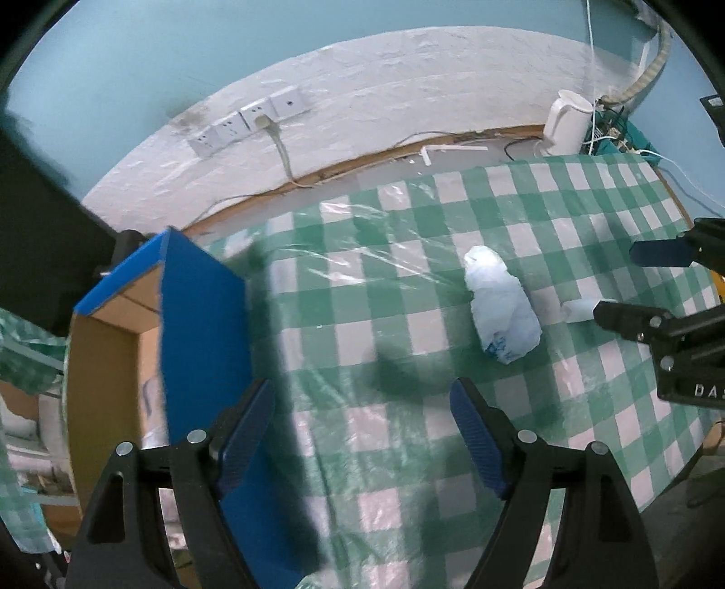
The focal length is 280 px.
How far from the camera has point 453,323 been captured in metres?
0.228

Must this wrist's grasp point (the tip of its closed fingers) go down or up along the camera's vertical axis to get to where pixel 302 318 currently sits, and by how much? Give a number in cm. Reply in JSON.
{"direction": "up", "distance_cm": 2.4}

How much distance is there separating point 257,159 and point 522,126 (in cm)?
90.7

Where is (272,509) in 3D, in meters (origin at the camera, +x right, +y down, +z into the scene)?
(-0.074, 0.169, 0.176)

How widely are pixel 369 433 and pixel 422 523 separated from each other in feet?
0.297

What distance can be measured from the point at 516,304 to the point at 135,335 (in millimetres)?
456

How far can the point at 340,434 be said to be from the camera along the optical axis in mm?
199

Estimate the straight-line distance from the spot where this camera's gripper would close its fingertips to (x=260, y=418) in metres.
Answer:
0.053

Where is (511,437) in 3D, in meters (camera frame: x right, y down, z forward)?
(0.046, 0.040, 0.069)

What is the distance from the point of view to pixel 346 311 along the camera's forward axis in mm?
240

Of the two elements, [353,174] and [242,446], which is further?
[353,174]

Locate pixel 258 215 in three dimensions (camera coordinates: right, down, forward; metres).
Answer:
(-0.341, -0.296, 0.846)

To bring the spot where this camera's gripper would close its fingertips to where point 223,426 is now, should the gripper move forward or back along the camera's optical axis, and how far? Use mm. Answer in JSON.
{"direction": "back", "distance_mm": 55}

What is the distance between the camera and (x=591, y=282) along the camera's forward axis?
8.47 inches

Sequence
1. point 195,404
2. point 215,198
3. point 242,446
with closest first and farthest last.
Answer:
point 242,446, point 195,404, point 215,198

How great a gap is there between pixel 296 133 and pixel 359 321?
681 millimetres

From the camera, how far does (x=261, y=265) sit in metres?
0.270

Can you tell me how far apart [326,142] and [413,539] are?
34.67 inches

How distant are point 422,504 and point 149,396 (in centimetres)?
28.9

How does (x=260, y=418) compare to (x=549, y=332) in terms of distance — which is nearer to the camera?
(x=260, y=418)

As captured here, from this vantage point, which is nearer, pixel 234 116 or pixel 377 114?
pixel 234 116

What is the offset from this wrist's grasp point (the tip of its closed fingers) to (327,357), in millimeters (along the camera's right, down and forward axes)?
(-27, 8, 93)

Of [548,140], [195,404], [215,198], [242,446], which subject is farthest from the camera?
[215,198]

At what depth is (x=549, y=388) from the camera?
7.62 inches

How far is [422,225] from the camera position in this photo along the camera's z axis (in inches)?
10.15

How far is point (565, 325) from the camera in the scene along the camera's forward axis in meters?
0.209

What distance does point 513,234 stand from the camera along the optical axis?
0.243 m
